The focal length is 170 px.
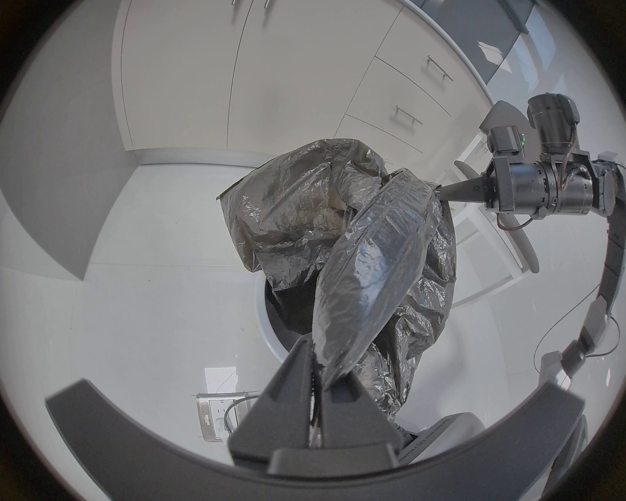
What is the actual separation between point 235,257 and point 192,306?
17.5 centimetres

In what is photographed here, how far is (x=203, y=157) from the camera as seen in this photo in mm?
567

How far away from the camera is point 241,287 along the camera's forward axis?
0.42m

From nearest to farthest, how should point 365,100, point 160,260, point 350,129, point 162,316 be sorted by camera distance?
point 162,316 < point 160,260 < point 365,100 < point 350,129

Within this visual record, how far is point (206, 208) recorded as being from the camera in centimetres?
49.7

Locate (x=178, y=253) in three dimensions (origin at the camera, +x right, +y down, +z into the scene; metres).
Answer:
(-0.372, 0.007, 0.393)

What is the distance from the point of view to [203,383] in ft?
0.88

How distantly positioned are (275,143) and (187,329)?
64.1 cm

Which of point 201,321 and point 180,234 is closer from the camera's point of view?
point 201,321

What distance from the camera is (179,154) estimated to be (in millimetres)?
513

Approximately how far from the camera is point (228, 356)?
0.32m

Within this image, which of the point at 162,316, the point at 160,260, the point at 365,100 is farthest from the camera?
the point at 365,100

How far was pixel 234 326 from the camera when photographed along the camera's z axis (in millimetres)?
362

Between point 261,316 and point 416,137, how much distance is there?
861mm

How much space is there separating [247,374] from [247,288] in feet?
0.69

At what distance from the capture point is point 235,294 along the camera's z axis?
1.318ft

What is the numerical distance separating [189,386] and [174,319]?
0.16 meters

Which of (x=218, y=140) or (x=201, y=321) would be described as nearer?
(x=201, y=321)

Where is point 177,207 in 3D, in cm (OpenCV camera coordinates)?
(-44.9, -14.4, 45.6)

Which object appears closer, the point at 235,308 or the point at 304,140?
the point at 235,308

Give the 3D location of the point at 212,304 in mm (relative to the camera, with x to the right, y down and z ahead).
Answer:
(-246, 130, 367)

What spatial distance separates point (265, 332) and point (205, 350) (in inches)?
10.74

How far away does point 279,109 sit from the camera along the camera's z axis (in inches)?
17.30
